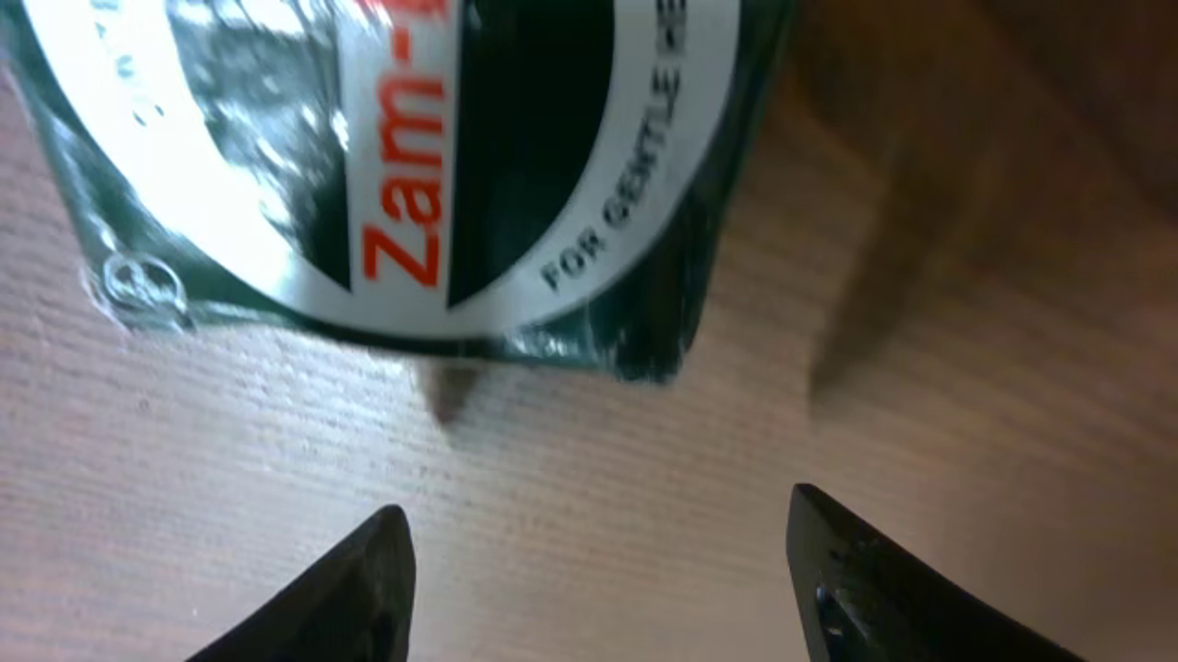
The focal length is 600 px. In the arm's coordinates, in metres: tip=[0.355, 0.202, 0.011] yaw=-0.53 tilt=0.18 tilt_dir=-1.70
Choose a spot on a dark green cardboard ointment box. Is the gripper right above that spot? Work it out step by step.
Dark green cardboard ointment box: at (411, 175)
Spot straight below the gripper: (575, 449)
Error right in the picture ≈ -0.016 m
Error up in the picture ≈ 0.063 m
Picture right, in the arm's axes = (cos(yaw), sin(yaw)) = (cos(-0.53), sin(-0.53)) = (0.863, -0.506)
Picture up, in the arm's axes = (-sin(yaw), cos(yaw)) = (0.506, 0.863)
Move = error right × picture right + error up × picture up = -0.016 × (0.863, -0.506) + 0.063 × (0.506, 0.863) = (0.018, 0.062) m
Goal = tip + move = (0.355, 0.202) + (0.018, 0.062) = (0.373, 0.264) m
Length of the move = √(0.018² + 0.062²) = 0.065 m
Lined up (within 0.02 m)? 0.065 ≥ 0.02, so no
